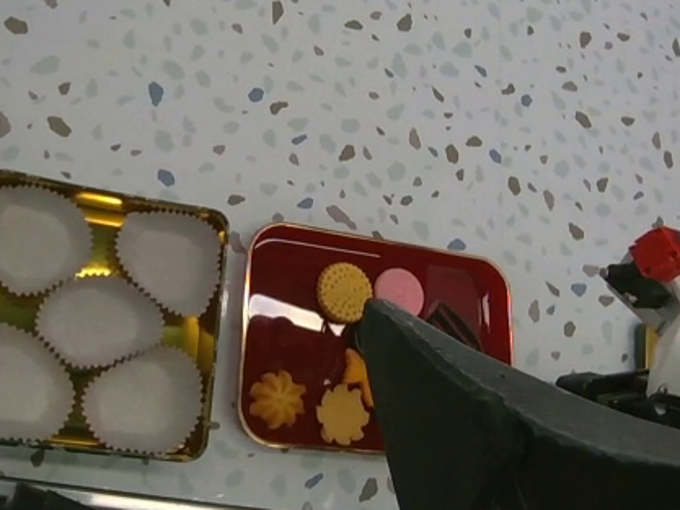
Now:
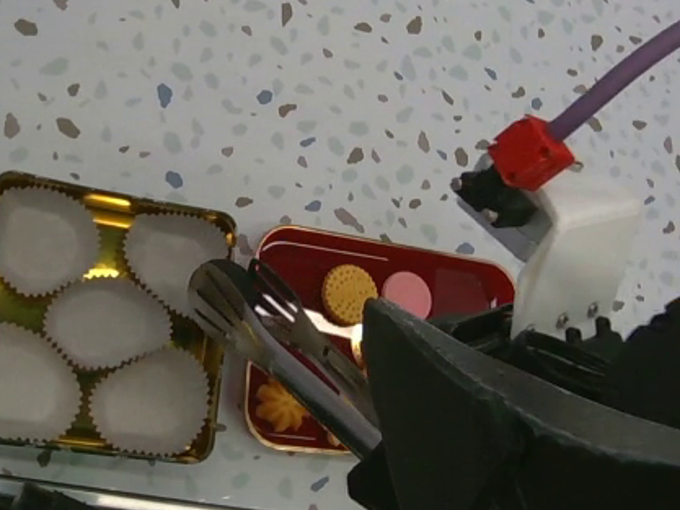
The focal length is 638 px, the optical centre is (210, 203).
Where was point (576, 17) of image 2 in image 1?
[564, 14]
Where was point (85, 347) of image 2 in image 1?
[78, 346]
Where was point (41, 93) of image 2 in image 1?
[32, 92]
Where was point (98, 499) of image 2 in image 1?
[92, 498]
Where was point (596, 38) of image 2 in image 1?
[584, 35]
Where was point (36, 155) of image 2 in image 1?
[27, 154]
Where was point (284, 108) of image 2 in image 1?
[276, 106]
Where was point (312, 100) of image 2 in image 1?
[303, 97]
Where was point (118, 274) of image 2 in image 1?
[110, 272]
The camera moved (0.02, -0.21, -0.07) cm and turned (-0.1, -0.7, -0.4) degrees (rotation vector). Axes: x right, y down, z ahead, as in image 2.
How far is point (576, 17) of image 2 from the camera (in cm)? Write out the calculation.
In image 1: (564, 14)
Lens distortion: small
With the camera's turn undone = (564, 14) rotated by (0.1, 0.7, 0.4) degrees = (576, 14)
Shift in y = 14 − 17 = -3 px, too small to triangulate
Depth by eye ≈ 69.0 cm
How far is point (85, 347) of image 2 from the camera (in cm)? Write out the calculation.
In image 1: (78, 346)
Lens distortion: small
With the camera's turn undone = (78, 346) rotated by (0.1, 0.7, 0.4) degrees = (85, 344)
Shift in y = 344 − 347 = -3 px, too small to triangulate
Depth by eye ≈ 42.6 cm
